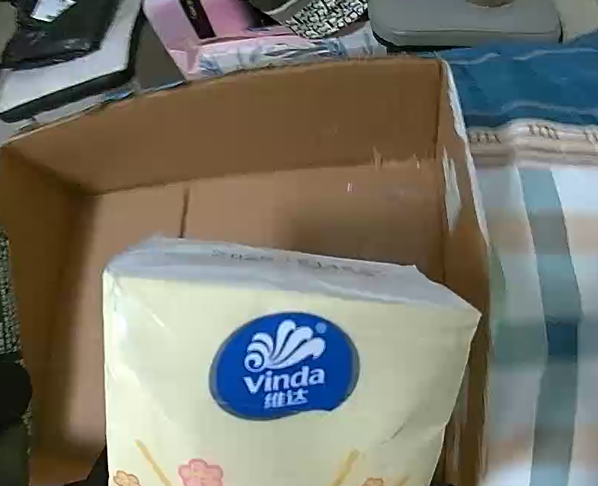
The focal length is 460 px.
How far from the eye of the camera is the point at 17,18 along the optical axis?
1009mm

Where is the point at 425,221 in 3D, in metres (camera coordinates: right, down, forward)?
(0.082, -0.015, 0.296)

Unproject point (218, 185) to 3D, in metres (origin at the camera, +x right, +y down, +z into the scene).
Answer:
(-0.059, -0.044, 0.345)

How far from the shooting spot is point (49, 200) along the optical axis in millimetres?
344

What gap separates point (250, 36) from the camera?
981mm

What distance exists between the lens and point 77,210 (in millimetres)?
369

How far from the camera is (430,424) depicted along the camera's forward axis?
7.8cm

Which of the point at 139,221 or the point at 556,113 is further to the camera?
the point at 139,221

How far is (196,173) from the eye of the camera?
0.345m

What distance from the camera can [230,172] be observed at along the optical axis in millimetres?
342

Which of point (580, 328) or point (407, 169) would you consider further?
point (407, 169)

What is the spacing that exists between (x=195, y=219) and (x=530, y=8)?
83.8 cm

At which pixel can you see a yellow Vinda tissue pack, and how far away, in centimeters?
(276, 434), 7.5 centimeters

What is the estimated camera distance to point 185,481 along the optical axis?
0.075 m

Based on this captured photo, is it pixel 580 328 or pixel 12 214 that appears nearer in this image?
pixel 580 328

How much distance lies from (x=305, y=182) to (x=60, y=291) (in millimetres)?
215

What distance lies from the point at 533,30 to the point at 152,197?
0.801 m

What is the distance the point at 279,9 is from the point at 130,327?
992 millimetres
